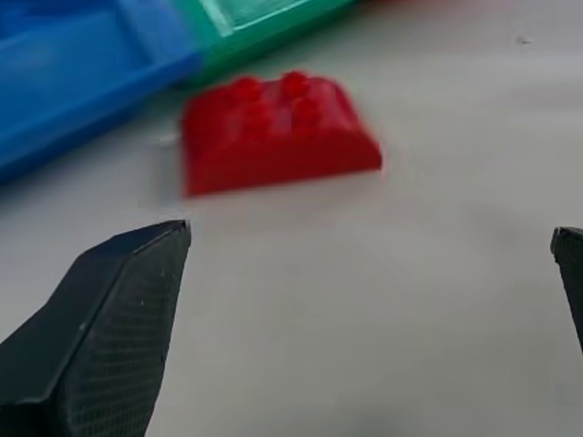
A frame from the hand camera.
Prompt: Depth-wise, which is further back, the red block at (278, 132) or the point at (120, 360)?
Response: The red block at (278, 132) is deeper.

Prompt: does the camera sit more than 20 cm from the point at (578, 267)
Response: No

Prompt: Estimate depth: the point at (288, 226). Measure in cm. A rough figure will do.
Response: Roughly 16 cm from the viewpoint.

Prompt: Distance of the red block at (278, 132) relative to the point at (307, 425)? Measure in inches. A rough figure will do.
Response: They're about 4 in apart.

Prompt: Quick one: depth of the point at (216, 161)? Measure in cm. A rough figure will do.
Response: About 17 cm.

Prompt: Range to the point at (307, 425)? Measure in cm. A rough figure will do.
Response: Maybe 11 cm.

